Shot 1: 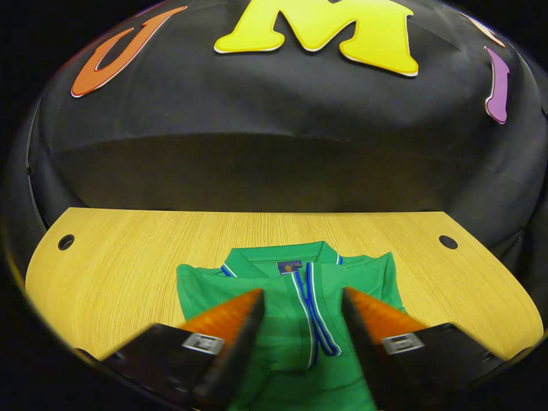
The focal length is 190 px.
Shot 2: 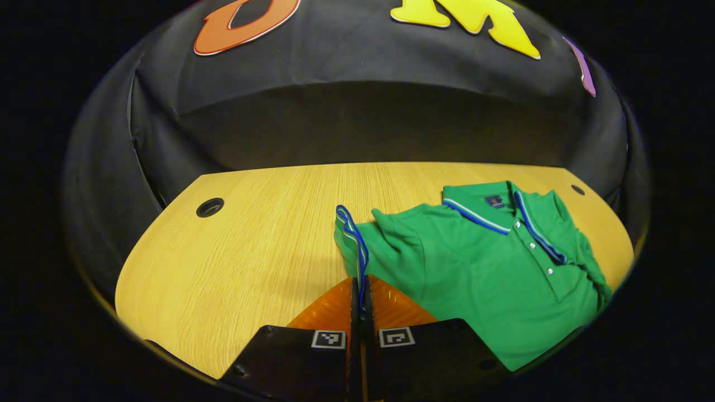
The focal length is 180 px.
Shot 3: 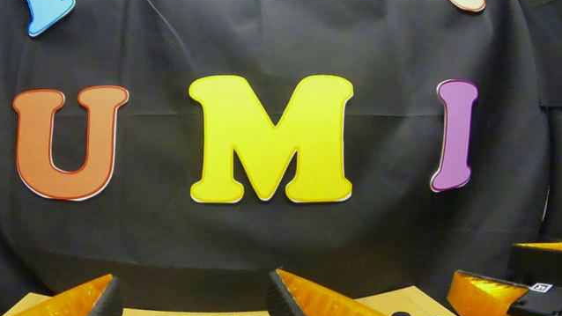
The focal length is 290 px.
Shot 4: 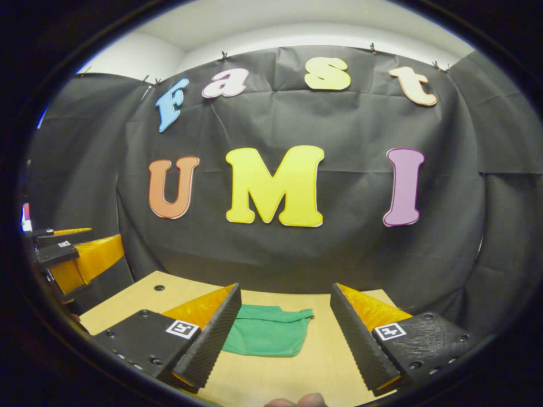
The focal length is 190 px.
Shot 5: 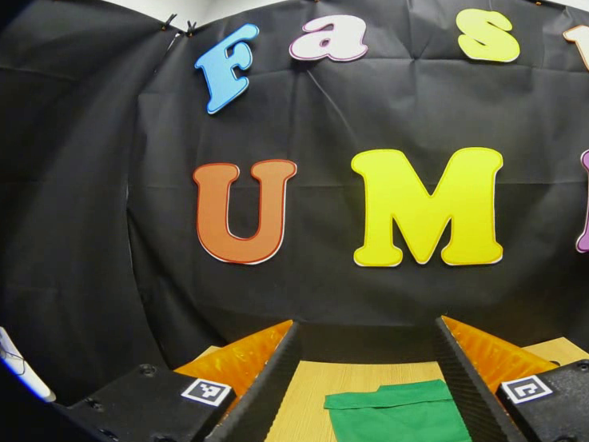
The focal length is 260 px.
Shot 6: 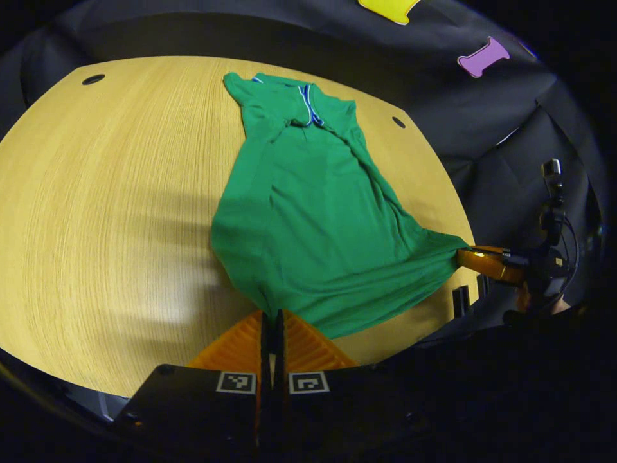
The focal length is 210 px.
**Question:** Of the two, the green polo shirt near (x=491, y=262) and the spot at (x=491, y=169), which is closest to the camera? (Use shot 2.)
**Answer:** green polo shirt near (x=491, y=262)

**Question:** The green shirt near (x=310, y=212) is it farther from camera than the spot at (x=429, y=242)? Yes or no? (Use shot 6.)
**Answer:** No.

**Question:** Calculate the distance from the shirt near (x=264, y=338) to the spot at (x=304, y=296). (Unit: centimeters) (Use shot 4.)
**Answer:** 29.4

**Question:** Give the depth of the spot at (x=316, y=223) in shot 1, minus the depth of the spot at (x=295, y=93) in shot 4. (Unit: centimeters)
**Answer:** -25.8

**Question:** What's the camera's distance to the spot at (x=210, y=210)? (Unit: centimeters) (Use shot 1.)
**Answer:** 35.4

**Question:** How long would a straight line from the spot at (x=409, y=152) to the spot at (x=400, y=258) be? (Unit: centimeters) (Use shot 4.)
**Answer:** 44.5

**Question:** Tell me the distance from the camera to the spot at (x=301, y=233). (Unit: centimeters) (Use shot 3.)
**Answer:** 61.0

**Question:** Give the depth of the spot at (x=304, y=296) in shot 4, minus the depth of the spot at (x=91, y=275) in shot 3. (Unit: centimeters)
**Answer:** 13.1

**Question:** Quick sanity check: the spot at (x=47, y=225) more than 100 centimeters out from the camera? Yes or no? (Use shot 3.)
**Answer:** No.

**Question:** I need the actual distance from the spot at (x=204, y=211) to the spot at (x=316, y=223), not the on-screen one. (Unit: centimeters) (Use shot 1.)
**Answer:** 22.5

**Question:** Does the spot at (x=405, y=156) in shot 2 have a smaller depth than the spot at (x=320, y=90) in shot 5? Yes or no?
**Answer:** Yes.

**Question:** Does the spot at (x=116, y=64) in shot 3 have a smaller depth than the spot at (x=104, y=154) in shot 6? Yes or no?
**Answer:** No.

